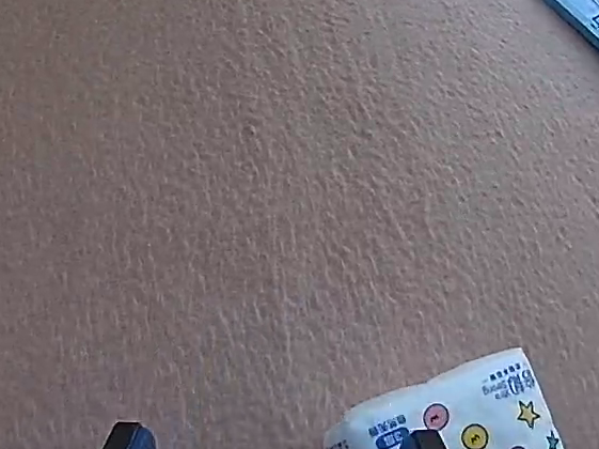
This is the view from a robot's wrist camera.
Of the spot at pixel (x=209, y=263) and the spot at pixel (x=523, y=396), the spot at pixel (x=209, y=263) is lower.
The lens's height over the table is 16 centimetres.
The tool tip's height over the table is 3 centimetres.
